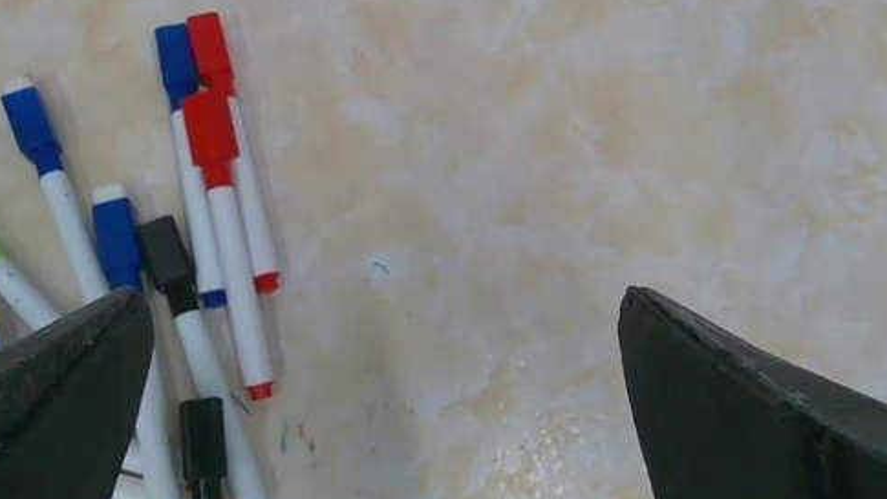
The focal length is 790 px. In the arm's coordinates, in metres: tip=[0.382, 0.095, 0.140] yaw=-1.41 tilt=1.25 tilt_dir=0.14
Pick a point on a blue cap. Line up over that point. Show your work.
Blue cap: pixel (174, 48)
Where the gripper would land: (367, 397)
Error right in the image ≈ -0.072 m
Error up in the image ≈ 0.119 m
Image right, in the arm's axes = (cos(yaw), sin(yaw)) = (cos(-1.41), sin(-1.41)) = (0.160, -0.987)
Image up, in the arm's axes = (-sin(yaw), cos(yaw)) = (0.987, 0.160)
Move = error right × image right + error up × image up = -0.072 × (0.160, -0.987) + 0.119 × (0.987, 0.160) = (0.106, 0.090) m
Target = tip + move = (0.382, 0.095) + (0.106, 0.090) = (0.488, 0.185) m
Distance to move = √(0.106² + 0.090²) = 0.139 m
Lined up before moving (within 0.02 m)? 0.139 ≥ 0.02, so no
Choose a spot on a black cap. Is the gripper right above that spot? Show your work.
Black cap: pixel (202, 430)
Where the gripper would land: (367, 397)
Error right in the image ≈ -0.050 m
Error up in the image ≈ -0.013 m
Image right, in the arm's axes = (cos(yaw), sin(yaw)) = (cos(-1.41), sin(-1.41)) = (0.160, -0.987)
Image up, in the arm's axes = (-sin(yaw), cos(yaw)) = (0.987, 0.160)
Move = error right × image right + error up × image up = -0.050 × (0.160, -0.987) + (-0.013) × (0.987, 0.160) = (-0.021, 0.047) m
Target = tip + move = (0.382, 0.095) + (-0.021, 0.047) = (0.361, 0.142) m
Distance to move = √((-0.021)² + 0.047²) = 0.051 m
Lined up (within 0.02 m)? 0.051 ≥ 0.02, so no
